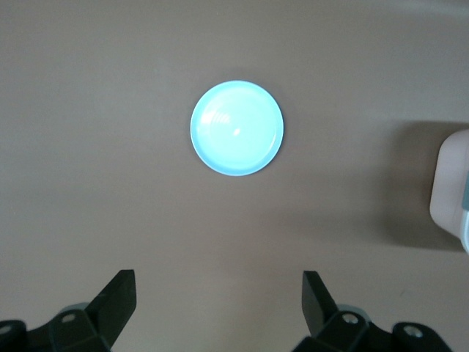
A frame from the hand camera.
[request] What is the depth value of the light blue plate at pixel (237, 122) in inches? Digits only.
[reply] 22.6
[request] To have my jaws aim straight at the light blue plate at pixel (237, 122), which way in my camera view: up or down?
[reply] up
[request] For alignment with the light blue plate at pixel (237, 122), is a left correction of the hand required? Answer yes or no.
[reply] no
